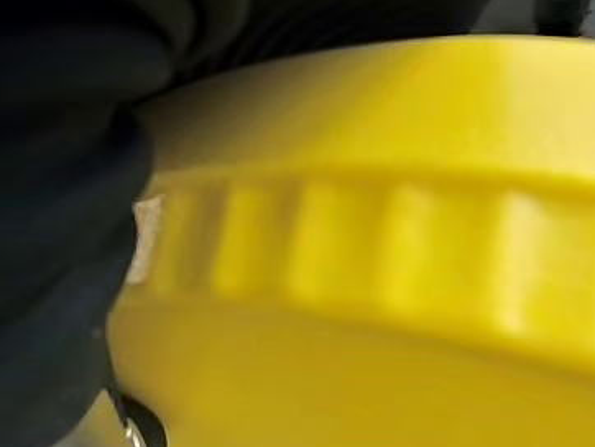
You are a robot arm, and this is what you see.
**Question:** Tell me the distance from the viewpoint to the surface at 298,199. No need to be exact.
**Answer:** 8 cm.

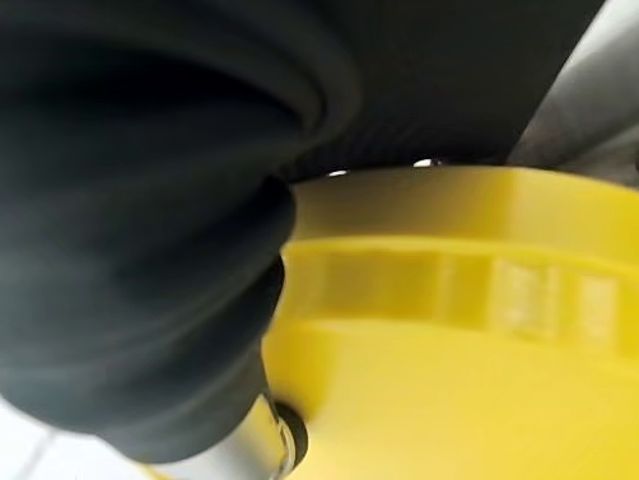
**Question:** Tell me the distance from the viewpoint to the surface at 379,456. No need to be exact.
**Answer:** 14 cm.

